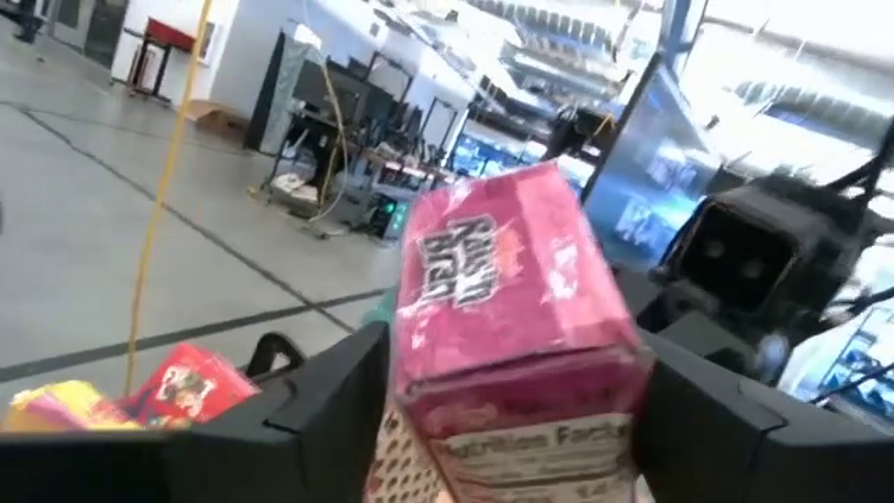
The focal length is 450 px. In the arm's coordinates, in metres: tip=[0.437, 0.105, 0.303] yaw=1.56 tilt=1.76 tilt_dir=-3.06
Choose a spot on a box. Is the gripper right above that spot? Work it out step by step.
Box: at (510, 308)
Going straight down, the gripper lands at: (493, 335)
Offset right in the picture ~ -0.005 m (as if seen from straight overhead; perspective puts the point's pixel right of the landing spot)
Offset up in the picture ~ -0.024 m (as if seen from straight overhead; perspective puts the point's pixel above the landing spot)
Picture right, in the arm's axes = (cos(yaw), sin(yaw)) = (cos(1.56), sin(1.56)) = (0.011, 1.000)
Picture up, in the arm's axes = (-sin(yaw), cos(yaw)) = (-1.000, 0.011)
Move = offset right * picture right + offset up * picture up = -0.005 * (0.011, 1.000) + (-0.024) * (-1.000, 0.011) = (0.024, -0.005) m
Goal = tip + move = (0.437, 0.105) + (0.024, -0.005) = (0.461, 0.100) m
Length of the move = sqrt(0.024**2 + (-0.005)**2) = 0.025 m
Lined up (within 0.02 m)? 0.025 >= 0.02, so no
